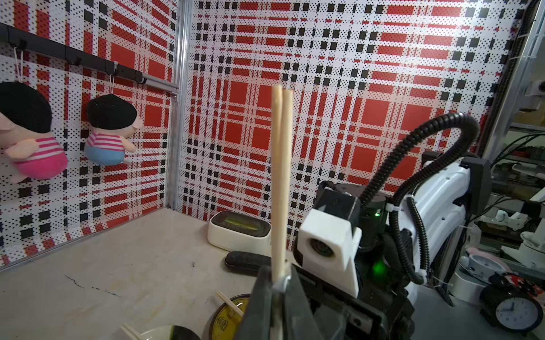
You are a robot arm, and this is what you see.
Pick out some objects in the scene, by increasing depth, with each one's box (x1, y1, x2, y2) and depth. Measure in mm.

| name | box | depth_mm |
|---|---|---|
| plush doll | [85, 94, 143, 165] | 484 |
| white digital clock | [207, 211, 271, 256] | 565 |

